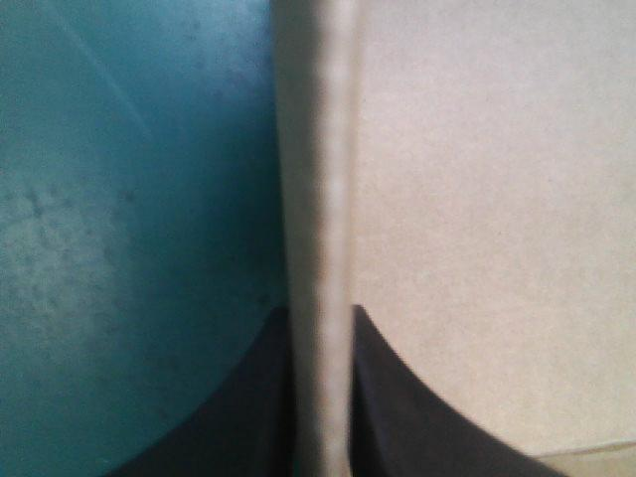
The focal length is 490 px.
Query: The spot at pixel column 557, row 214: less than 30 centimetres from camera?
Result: Yes
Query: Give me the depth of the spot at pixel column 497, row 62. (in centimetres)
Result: 16.8 centimetres
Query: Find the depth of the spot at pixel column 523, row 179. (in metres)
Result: 0.180 metres
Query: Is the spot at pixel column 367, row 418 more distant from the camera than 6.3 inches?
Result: No
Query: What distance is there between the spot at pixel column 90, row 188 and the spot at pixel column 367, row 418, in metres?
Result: 0.126 metres
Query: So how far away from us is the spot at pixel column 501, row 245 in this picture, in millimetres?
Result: 186 millimetres
